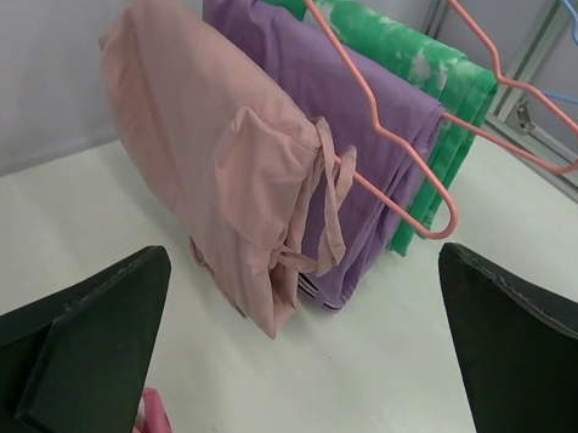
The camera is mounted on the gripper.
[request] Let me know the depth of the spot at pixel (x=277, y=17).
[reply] 16.5in
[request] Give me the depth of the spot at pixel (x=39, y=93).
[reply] 24.1in
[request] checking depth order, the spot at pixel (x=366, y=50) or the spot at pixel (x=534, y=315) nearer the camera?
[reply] the spot at pixel (x=534, y=315)
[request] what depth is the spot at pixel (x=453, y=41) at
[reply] 38.9in
